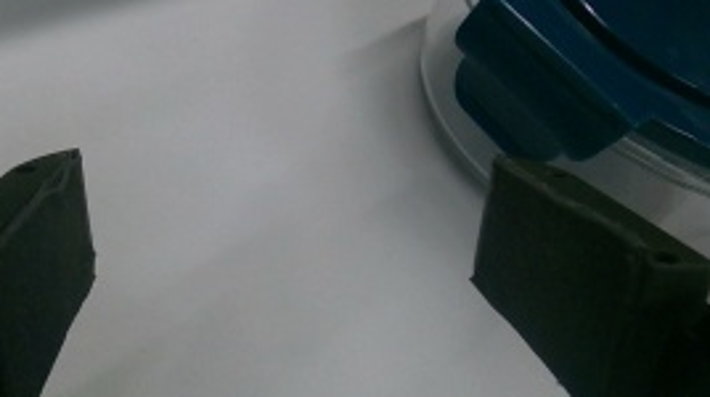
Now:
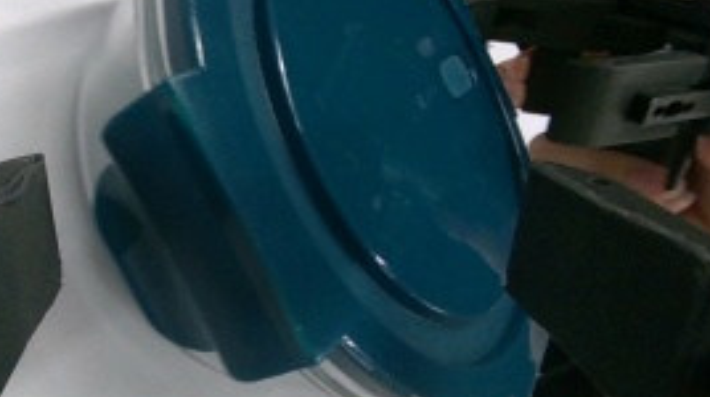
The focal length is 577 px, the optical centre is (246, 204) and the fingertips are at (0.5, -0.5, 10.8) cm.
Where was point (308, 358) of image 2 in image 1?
[628, 124]
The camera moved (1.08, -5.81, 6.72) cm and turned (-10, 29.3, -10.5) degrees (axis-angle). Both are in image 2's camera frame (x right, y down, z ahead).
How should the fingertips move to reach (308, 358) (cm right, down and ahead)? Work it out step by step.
Match in image 1: (628, 124)
Lens distortion: small
With the camera's turn undone = (628, 124) rotated by (10, -29.3, 10.5) degrees = (309, 76)
Parallax in y = 76 - 358 = -282 px
Pixels from centre = 76 - 204 = -128 px
Depth = (focal length * move down - pixels from centre * move ahead) / parallax = (577 * (-5.81) - (-128) * 6.72) / (-282) = (-3352.37 - (-860.16)) / (-282) = -2492.21 / (-282) = 8.8 cm
Right of the camera = (x - centre x) * depth / focal length = (308 - 246) * 8.8 / 577 = 0.9 cm
Down from the camera = (y - centre y) * depth / focal length = (358 - 204) * 8.8 / 577 = 2.3 cm
From the fingertips = (right, down, depth) - fingertips = (0.9, 2.3, 8.8) - (0.5, -0.5, 10.8) = (0.4, 2.8, -2.0) cm
Between the fingers? no
